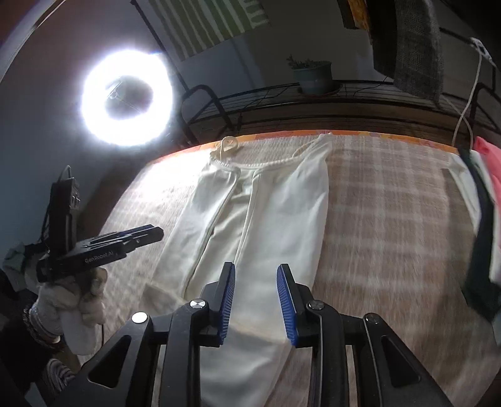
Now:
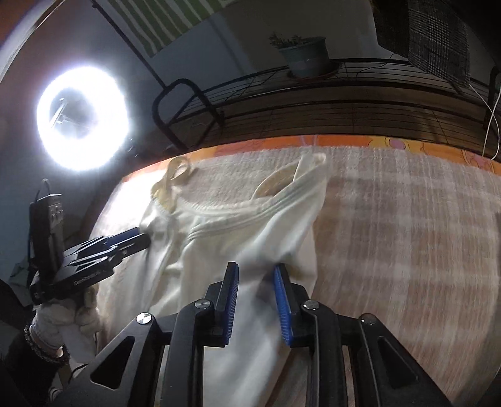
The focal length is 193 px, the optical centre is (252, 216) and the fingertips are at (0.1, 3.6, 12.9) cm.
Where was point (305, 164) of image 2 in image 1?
[324, 138]
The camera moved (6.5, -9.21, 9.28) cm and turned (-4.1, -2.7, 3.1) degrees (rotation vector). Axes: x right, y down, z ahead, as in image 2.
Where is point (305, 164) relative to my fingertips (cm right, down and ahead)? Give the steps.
Same point in image 1: (324, 138)
Lens distortion: too large to triangulate
Estimated depth ≈ 13.8 cm
Right of the camera ≈ 4.0 cm
Down from the camera ≈ -3.9 cm
Offset = (right, down, depth) − fingertips = (4.0, -3.9, 13.8) − (0.1, 3.6, 12.9) = (3.9, -7.5, 0.9) cm
Between the fingers? no
